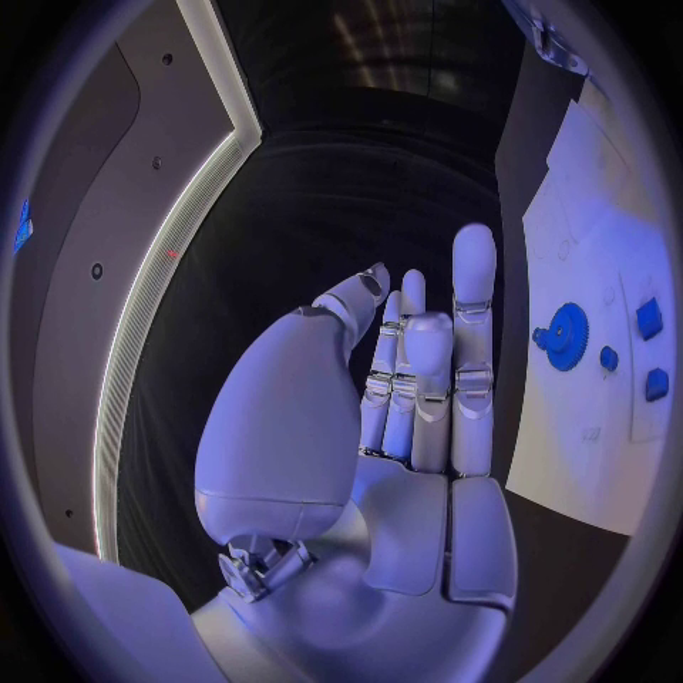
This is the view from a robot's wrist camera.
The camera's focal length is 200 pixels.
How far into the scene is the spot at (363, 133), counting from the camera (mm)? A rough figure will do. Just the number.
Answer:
907
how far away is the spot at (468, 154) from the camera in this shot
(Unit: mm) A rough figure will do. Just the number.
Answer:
750
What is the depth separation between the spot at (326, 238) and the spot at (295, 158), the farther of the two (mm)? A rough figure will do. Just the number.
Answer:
226
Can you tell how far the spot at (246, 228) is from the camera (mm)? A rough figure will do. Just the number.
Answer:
859
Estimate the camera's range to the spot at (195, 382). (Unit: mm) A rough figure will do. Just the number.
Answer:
691
